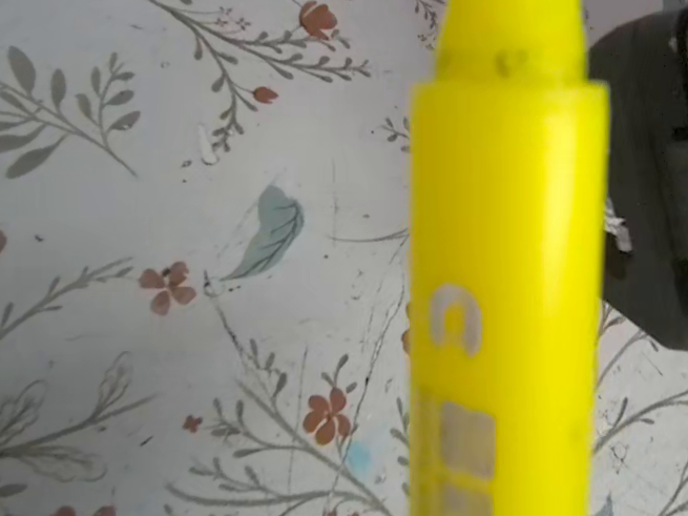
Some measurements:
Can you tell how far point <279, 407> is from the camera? Approximately 18.7 cm
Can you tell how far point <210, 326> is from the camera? Approximately 18.9 cm
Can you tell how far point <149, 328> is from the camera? Approximately 18.5 cm
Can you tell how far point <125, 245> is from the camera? Approximately 19.0 cm
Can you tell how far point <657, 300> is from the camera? Approximately 14.3 cm
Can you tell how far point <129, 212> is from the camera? Approximately 19.2 cm
